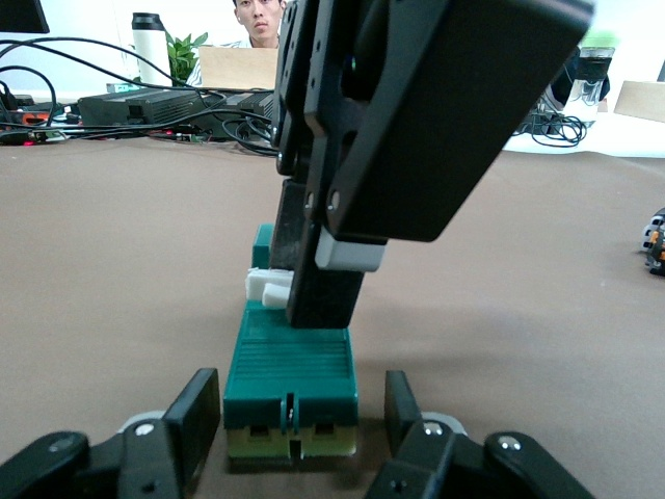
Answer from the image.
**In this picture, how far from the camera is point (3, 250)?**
27.6 cm

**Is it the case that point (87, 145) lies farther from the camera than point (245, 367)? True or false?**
true

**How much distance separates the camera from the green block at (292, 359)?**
14.4 cm

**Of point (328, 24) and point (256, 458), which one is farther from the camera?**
point (256, 458)

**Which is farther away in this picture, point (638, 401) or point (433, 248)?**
point (433, 248)

